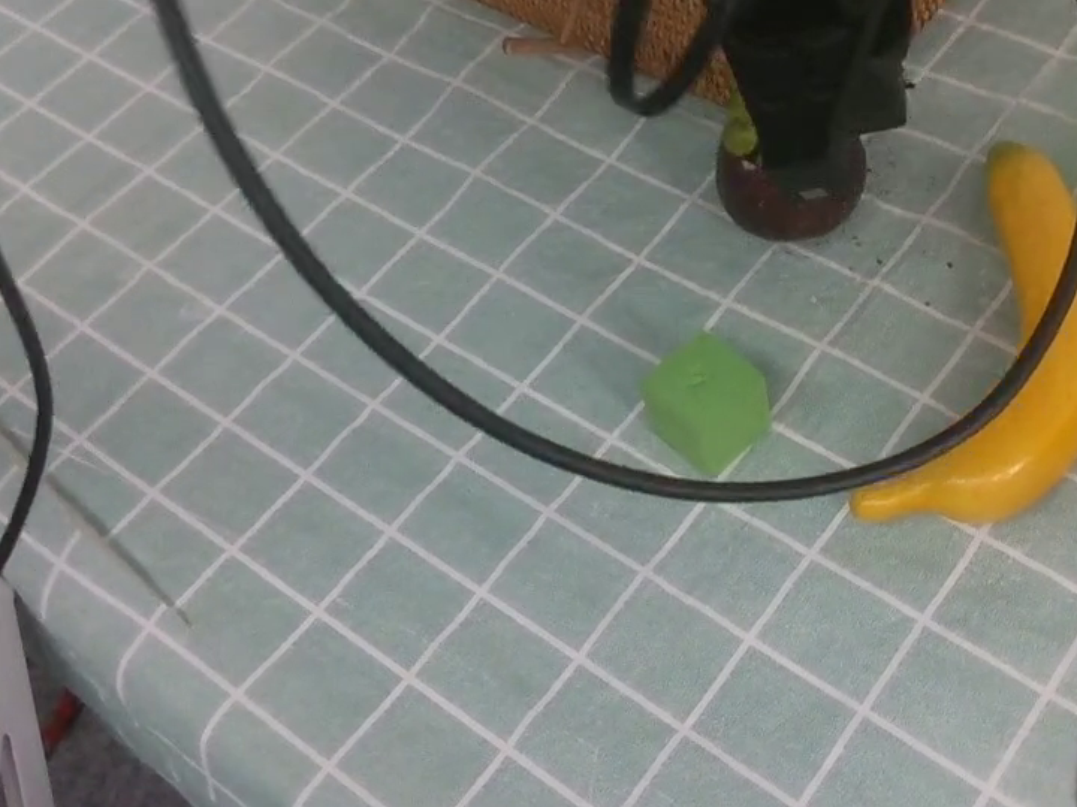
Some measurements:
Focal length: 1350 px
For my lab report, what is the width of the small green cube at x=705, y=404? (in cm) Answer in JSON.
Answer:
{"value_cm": 4.8}
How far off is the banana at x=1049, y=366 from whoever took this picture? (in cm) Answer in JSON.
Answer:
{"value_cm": 49.8}
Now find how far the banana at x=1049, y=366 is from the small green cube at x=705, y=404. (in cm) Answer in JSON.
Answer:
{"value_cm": 12.7}
